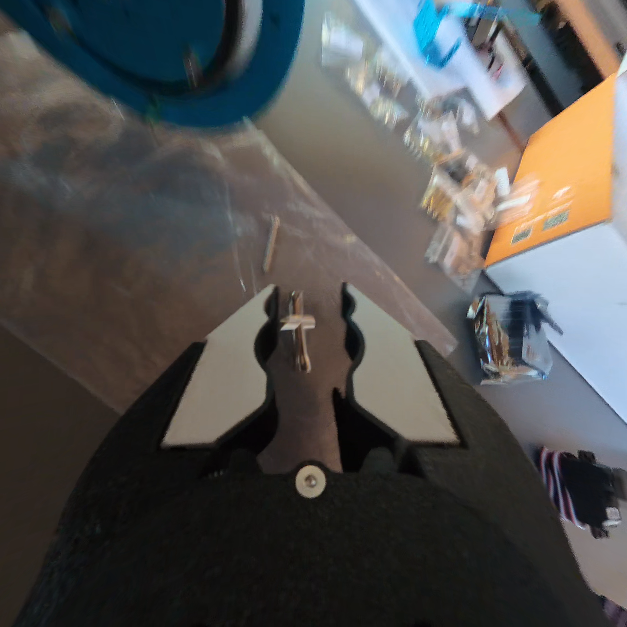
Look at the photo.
Prompt: What's the camera's distance to the point at (9, 215)? Tell me briefly.
Response: The depth is 120 millimetres.

Prompt: Please verify whether the lens is less than 100 millimetres from the point at (188, 453). Write 1 for yes and 0 for no.
Response: 1

Prompt: Depth estimate for the point at (266, 75), please. Tell me briefly.
Response: Close to 114 millimetres.

Prompt: Can you tell how far the point at (360, 143) is from the camera? Tell me briefly.
Response: The camera is 228 millimetres from the point at (360, 143).

